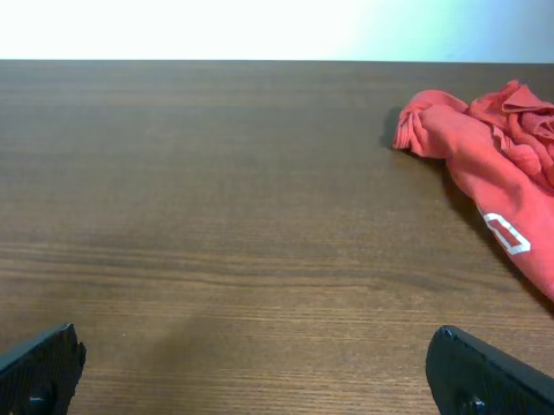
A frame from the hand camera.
<question>ok so point (80,201) and point (110,45), which one is further away from the camera in this shot</question>
<answer>Point (110,45).</answer>
<question>is there a red garment here
Answer yes or no.</question>
<answer>Yes.</answer>
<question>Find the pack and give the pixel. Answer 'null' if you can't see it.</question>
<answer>null</answer>
